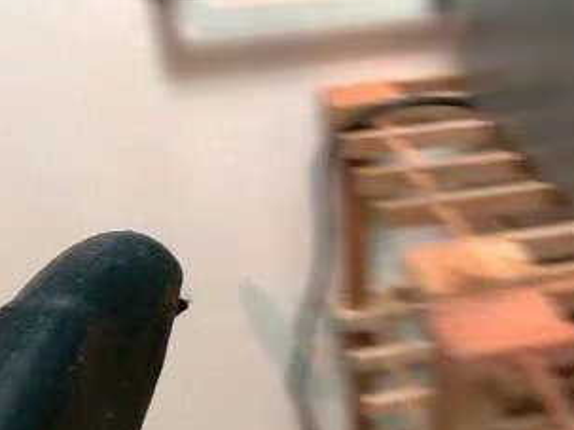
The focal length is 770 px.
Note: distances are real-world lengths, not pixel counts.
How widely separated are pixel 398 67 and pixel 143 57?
0.17 metres

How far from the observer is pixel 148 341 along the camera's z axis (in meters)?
0.10

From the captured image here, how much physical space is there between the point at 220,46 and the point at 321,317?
247mm

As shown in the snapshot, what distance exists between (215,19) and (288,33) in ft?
0.16

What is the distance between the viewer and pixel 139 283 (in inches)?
3.60

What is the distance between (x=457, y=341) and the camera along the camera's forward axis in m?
0.31

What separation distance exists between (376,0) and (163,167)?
186mm

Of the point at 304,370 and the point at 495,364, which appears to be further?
the point at 304,370

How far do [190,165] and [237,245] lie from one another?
7.7 centimetres

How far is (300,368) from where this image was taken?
67.5 centimetres

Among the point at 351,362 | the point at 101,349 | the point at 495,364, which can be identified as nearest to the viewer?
the point at 101,349

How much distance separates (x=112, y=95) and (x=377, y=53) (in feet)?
0.59

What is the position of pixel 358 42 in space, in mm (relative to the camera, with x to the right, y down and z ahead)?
(50, -119, 526)

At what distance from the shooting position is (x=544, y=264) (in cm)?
35.1

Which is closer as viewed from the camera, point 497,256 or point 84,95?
point 497,256

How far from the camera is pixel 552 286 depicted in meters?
0.33

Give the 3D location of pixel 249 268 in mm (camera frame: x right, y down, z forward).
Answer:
(-28, 41, 606)

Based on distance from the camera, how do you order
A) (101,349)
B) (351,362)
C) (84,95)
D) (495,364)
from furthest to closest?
(351,362)
(84,95)
(495,364)
(101,349)

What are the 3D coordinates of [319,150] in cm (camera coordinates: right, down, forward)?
(2.4, -4.7, 55.9)

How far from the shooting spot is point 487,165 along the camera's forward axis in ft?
1.38

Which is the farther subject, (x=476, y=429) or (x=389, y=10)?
(x=389, y=10)

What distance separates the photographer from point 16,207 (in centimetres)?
54.6

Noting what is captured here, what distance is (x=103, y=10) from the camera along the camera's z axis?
0.49m
